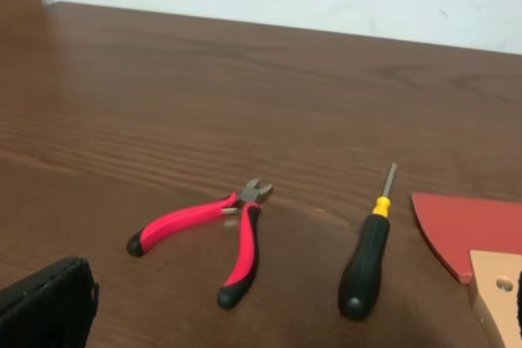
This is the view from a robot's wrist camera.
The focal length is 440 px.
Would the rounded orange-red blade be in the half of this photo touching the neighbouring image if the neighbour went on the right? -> yes
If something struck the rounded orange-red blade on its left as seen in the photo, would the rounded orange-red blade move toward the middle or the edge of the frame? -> the edge
